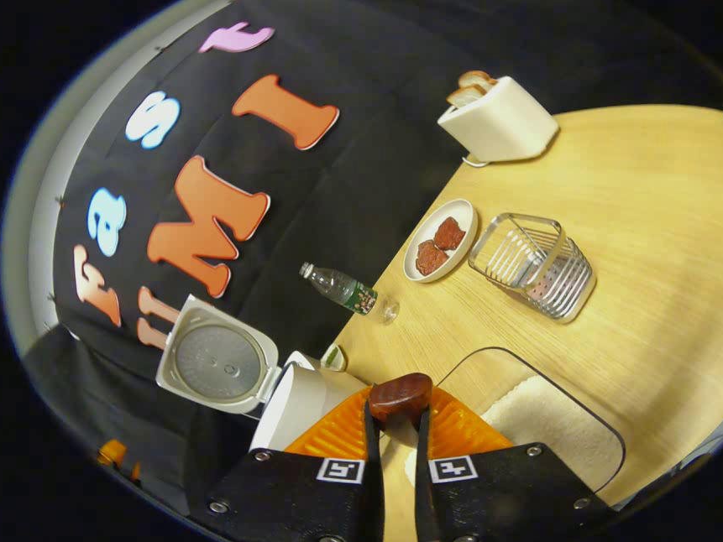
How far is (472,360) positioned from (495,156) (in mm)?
433

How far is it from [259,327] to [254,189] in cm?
47.9

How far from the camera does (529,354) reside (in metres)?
0.223

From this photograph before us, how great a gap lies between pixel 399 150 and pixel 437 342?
0.585 meters

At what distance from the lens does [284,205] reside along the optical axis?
684 mm

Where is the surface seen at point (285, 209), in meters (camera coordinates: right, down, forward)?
(-0.207, -0.186, 0.689)

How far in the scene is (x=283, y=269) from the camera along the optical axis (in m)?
0.750

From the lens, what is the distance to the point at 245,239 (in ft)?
2.278

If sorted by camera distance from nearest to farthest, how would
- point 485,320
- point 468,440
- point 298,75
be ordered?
1. point 468,440
2. point 485,320
3. point 298,75

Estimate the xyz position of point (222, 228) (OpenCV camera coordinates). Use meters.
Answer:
(-0.389, -0.130, 0.668)

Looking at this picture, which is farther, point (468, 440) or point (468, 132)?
point (468, 132)

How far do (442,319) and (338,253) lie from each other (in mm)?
428

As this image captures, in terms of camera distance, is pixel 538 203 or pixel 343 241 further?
pixel 343 241

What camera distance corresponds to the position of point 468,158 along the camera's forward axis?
26.75 inches

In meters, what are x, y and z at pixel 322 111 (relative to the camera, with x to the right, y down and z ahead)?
(-0.123, -0.487, 0.602)

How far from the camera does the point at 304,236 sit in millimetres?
725

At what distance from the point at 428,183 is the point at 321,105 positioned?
0.404 metres

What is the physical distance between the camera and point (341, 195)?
702 millimetres

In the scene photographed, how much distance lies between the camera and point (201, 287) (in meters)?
0.722

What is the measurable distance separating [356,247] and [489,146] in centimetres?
46.8

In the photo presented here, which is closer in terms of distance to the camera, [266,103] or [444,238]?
[444,238]

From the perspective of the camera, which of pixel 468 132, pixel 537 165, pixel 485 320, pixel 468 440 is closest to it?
pixel 468 440

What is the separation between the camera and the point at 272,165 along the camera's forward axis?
0.640 m
